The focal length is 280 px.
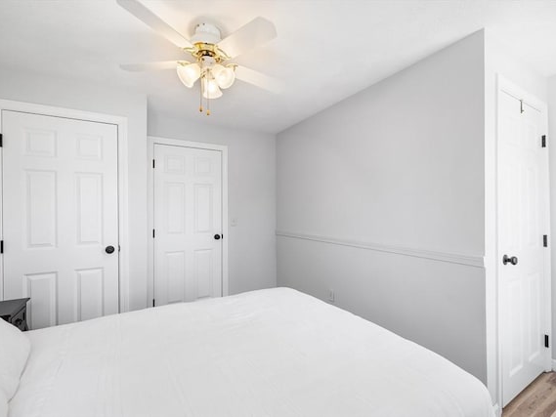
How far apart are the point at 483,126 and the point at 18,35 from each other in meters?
2.96

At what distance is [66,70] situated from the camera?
226 centimetres

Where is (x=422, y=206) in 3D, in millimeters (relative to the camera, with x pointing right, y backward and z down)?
(1060, -2022, -15)

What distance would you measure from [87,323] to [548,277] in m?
3.28

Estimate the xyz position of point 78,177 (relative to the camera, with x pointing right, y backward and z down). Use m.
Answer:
(-1.72, -2.47, -0.27)

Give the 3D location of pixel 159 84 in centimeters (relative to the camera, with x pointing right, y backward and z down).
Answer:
(-104, -251, -110)

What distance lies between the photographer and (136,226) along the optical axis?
267 centimetres

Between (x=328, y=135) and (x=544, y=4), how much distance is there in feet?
5.90

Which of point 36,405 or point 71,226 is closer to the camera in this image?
point 36,405

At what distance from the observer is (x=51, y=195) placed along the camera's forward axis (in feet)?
7.82

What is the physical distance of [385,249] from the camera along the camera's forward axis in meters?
2.30

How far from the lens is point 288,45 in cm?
187

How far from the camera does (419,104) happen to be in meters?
2.05

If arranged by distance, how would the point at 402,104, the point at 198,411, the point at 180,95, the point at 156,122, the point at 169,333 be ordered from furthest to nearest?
the point at 156,122 → the point at 180,95 → the point at 402,104 → the point at 169,333 → the point at 198,411

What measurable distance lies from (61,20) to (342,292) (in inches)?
115

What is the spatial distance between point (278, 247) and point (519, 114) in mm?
2878

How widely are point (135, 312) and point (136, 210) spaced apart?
123 cm

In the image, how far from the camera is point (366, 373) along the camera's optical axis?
103 cm

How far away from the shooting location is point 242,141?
3.79 meters

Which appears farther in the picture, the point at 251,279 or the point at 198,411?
the point at 251,279

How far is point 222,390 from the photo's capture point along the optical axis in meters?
0.97

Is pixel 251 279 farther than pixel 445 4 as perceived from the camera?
Yes

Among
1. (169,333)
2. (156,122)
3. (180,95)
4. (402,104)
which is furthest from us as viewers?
(156,122)
